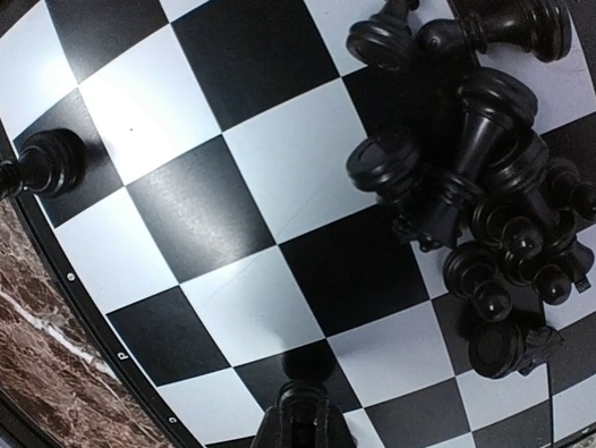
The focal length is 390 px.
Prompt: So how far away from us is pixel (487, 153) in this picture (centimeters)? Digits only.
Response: 7.4

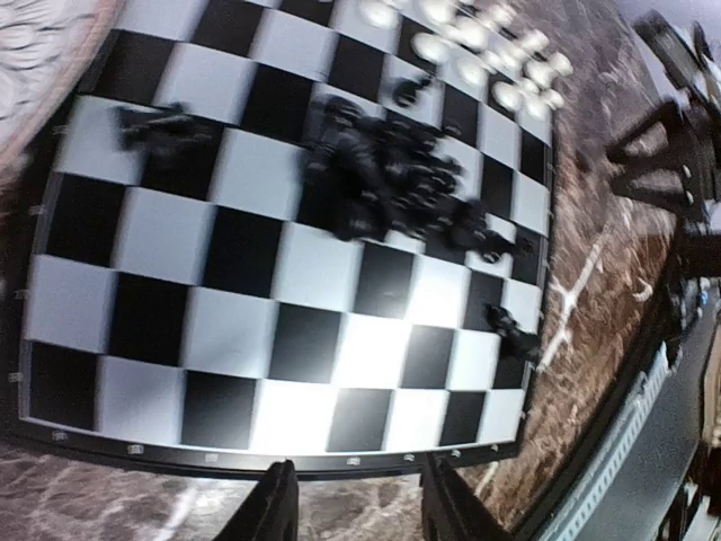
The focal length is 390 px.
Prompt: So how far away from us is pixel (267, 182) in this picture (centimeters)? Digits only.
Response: 14.7

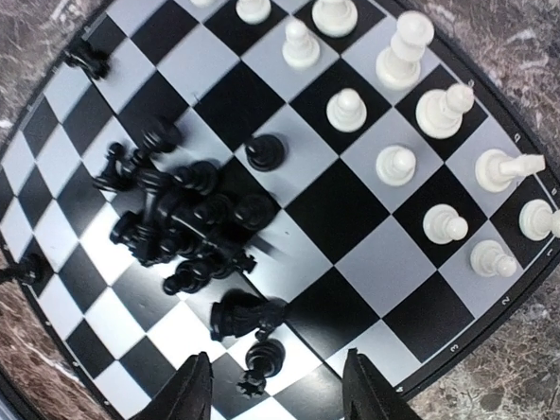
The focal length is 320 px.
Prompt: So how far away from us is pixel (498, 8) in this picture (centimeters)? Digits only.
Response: 12.7

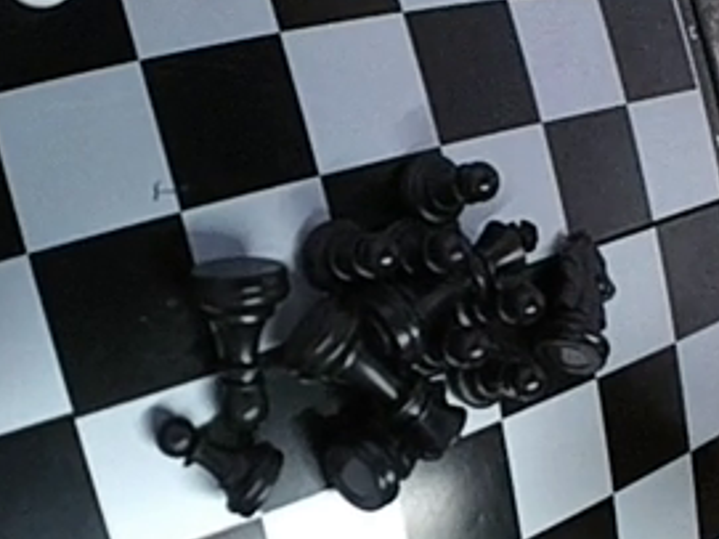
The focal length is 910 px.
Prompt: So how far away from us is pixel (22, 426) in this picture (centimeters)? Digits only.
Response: 16.2

